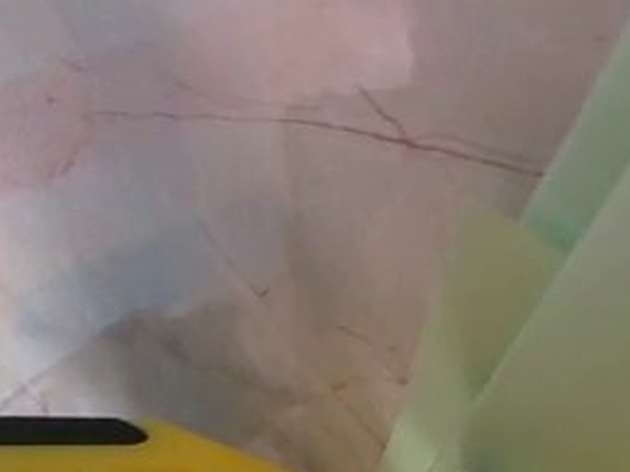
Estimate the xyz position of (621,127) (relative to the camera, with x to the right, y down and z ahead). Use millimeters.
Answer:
(22, -8, 67)

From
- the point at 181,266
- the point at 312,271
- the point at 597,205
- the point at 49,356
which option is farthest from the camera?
the point at 49,356

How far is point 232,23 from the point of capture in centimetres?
10.1

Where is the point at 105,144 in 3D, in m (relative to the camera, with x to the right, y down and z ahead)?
(-0.028, -0.013, 0.137)

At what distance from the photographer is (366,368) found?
0.353ft

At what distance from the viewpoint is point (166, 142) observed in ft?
0.402

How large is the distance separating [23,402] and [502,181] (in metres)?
0.170

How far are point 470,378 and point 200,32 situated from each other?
0.047 meters

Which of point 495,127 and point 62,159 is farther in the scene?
point 62,159

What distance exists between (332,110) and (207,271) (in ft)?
0.137

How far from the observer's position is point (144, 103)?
12.3 cm

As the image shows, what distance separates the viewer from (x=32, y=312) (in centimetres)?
19.3

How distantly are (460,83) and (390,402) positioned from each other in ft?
0.139

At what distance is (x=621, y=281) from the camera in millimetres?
72

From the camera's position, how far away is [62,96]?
14.1cm

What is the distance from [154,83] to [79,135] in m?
0.027

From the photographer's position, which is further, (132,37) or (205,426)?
(205,426)

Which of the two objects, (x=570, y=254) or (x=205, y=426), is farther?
(x=205, y=426)

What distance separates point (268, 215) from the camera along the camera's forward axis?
0.111m

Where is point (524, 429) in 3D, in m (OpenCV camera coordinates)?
(0.019, 0.018, 0.087)

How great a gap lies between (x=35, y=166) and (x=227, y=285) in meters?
0.052

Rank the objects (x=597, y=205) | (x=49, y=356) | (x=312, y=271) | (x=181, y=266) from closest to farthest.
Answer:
(x=597, y=205) → (x=312, y=271) → (x=181, y=266) → (x=49, y=356)

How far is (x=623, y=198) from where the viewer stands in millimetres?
68
